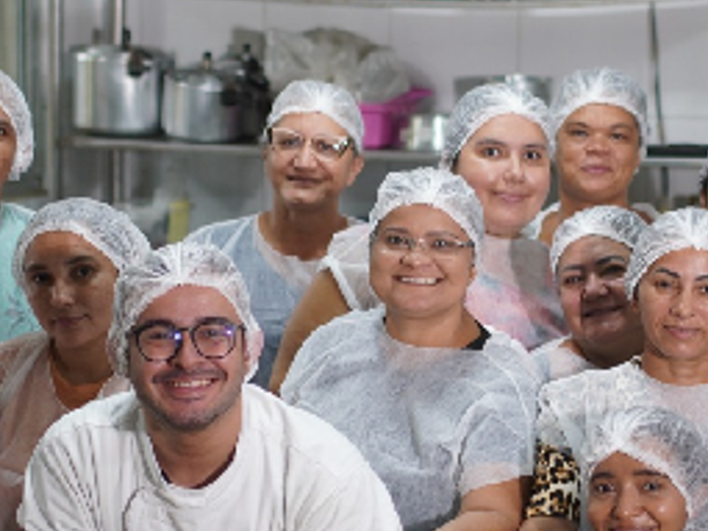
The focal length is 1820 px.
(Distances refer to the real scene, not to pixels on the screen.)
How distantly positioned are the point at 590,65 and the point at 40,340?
3093 millimetres

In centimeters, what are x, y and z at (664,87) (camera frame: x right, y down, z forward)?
(106, -61, 614)

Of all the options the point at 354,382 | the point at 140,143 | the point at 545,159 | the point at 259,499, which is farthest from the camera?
the point at 140,143

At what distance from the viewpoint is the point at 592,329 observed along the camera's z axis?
3739 millimetres

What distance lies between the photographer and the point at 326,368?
3.56m

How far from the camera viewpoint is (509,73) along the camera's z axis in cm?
630

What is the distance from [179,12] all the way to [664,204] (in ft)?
6.25

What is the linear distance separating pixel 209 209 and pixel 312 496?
12.4 feet

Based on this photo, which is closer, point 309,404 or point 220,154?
point 309,404

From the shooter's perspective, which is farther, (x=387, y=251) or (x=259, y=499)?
(x=387, y=251)

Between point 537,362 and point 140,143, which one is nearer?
point 537,362

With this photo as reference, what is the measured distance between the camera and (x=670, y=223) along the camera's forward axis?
336 cm

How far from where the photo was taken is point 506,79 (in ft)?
18.9

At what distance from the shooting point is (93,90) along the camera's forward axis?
20.7 feet

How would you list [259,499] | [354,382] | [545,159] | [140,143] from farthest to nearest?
[140,143]
[545,159]
[354,382]
[259,499]

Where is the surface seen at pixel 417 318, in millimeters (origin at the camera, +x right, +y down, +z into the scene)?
(123, 102, 3518)

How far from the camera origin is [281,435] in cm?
294

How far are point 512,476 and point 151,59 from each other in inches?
131

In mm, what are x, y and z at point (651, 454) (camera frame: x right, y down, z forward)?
(499, 318, 3027)

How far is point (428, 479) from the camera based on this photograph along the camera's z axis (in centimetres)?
337

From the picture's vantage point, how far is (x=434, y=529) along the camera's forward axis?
338 centimetres

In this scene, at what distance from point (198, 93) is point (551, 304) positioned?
2.27 metres

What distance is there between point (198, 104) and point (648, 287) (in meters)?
3.03
